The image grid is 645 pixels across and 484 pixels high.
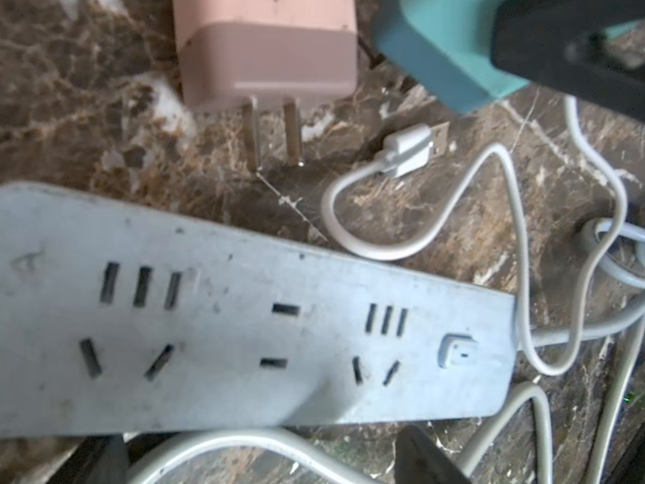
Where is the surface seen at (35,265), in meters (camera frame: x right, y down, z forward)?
(-0.050, 0.004, 0.059)

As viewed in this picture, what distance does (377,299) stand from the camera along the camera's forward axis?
11.2 centimetres

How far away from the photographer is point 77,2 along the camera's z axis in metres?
0.08

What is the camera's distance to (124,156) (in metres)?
0.09

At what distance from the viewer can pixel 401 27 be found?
0.344 ft

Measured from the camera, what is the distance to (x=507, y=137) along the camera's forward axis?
18.9 cm

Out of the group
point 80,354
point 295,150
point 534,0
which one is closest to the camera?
point 80,354

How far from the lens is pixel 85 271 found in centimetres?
6.4

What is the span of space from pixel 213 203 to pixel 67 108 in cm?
4.3

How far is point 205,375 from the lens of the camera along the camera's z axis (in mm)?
82

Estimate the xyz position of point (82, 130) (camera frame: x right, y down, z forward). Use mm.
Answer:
(-58, -25, 83)

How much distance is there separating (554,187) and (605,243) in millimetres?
39

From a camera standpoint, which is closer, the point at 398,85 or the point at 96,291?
the point at 96,291

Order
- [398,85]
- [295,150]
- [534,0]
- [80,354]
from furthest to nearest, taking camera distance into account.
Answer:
[398,85], [295,150], [534,0], [80,354]

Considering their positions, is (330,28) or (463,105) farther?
(463,105)

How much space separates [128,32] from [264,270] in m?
0.07

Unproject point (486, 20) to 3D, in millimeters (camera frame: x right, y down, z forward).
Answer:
(37, -49, 97)

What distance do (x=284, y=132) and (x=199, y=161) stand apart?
1.14 inches

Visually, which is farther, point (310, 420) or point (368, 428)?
point (368, 428)

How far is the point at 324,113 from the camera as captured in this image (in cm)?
12.6

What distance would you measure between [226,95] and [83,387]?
0.06 m

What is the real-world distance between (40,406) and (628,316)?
0.26m

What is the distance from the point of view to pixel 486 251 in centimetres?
19.1
